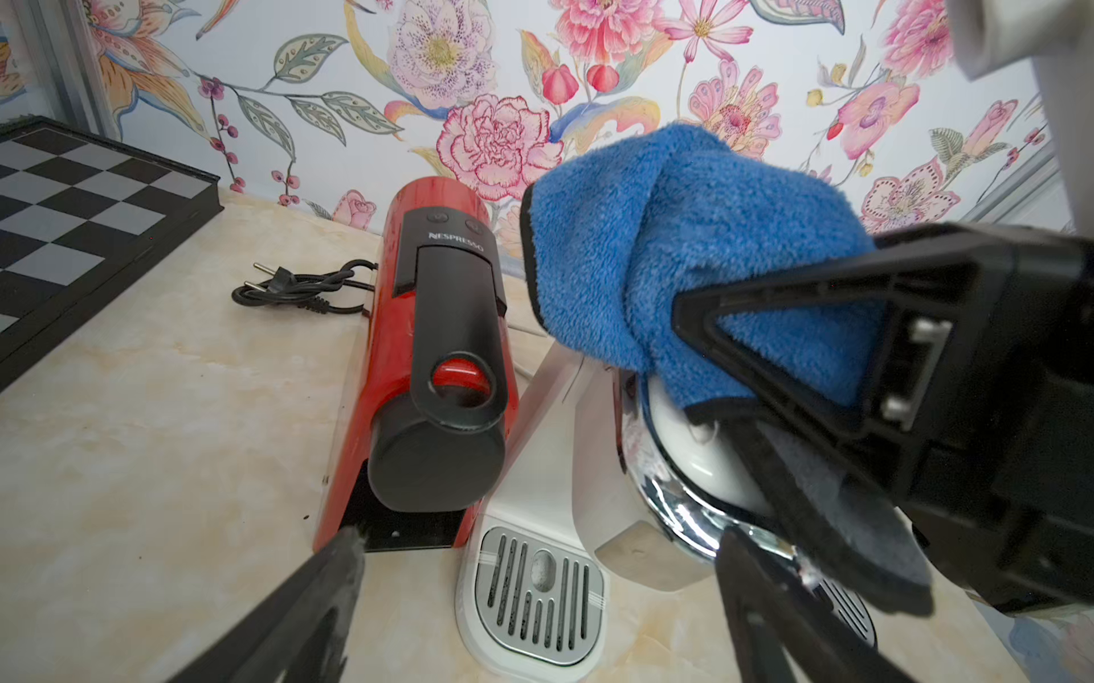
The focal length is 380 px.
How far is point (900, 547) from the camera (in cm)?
9.7
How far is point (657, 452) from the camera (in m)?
0.136
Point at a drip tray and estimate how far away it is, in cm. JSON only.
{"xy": [537, 584], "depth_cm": 29.2}
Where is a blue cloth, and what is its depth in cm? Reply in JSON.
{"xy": [658, 217], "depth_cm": 12.8}
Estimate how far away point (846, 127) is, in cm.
52.7
